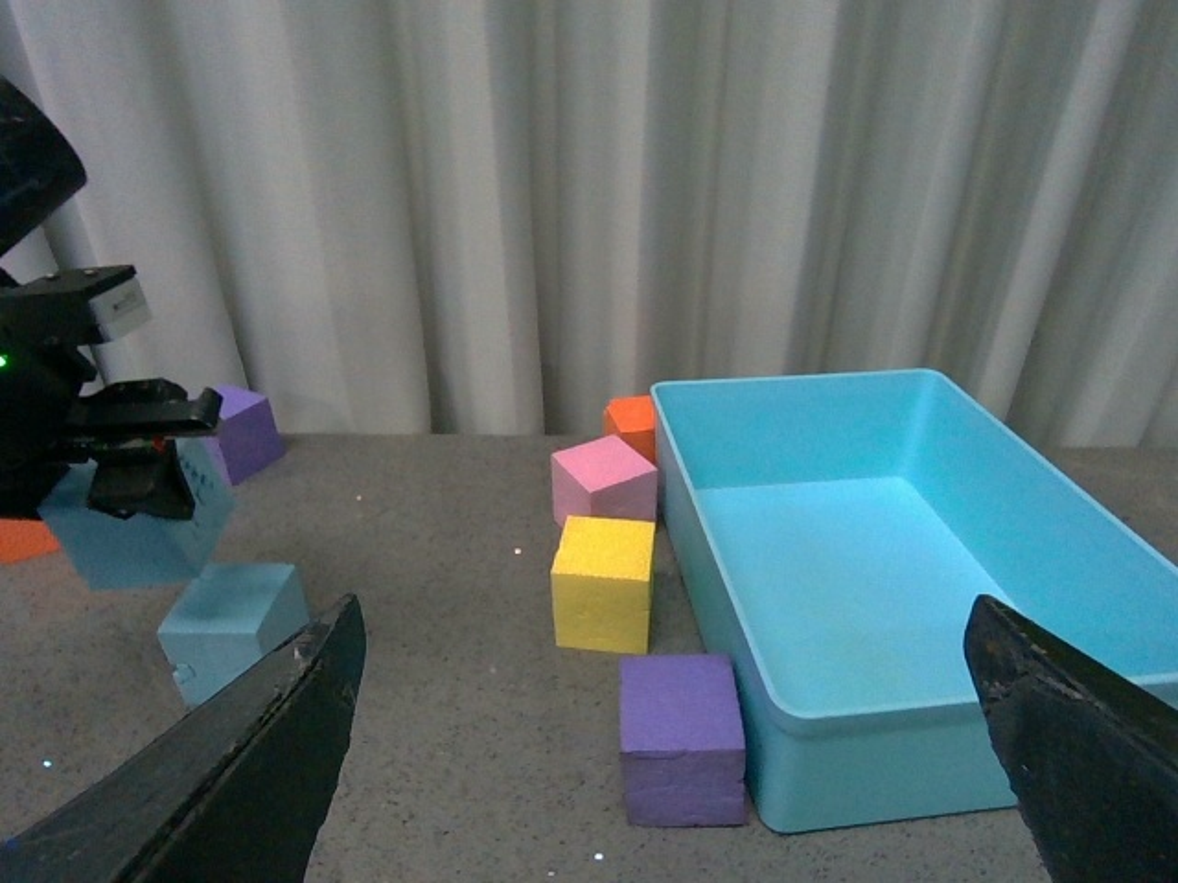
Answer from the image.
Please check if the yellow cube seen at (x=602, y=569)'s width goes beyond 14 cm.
no

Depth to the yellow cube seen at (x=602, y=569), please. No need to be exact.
44 cm from the camera.

